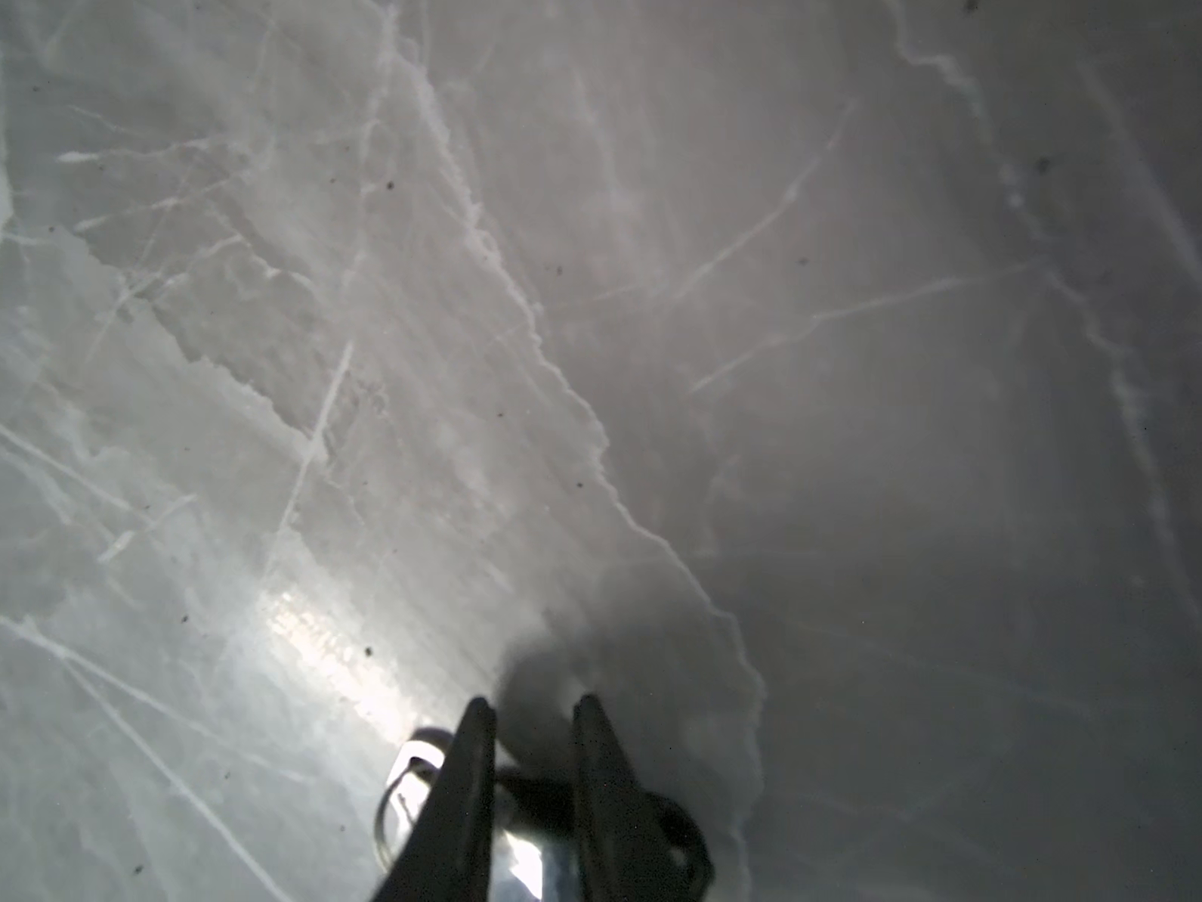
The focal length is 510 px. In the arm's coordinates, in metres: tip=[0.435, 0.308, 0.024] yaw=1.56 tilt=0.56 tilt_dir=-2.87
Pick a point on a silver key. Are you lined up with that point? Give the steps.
Silver key: pixel (517, 859)
Going straight down, the gripper lands at: (529, 710)
Offset right in the image ≈ -0.002 m
Offset up in the image ≈ -0.024 m
Image right, in the arm's axes = (cos(yaw), sin(yaw)) = (cos(1.56), sin(1.56)) = (0.011, 1.000)
Image up, in the arm's axes = (-sin(yaw), cos(yaw)) = (-1.000, 0.011)
Move = offset right × image right + offset up × image up = -0.002 × (0.011, 1.000) + (-0.024) × (-1.000, 0.011) = (0.024, -0.002) m
Goal = tip + move = (0.435, 0.308) + (0.024, -0.002) = (0.459, 0.306) m
Length of the move = √(0.024² + (-0.002)²) = 0.024 m
Lined up (within 0.02 m)? 0.024 ≥ 0.02, so no
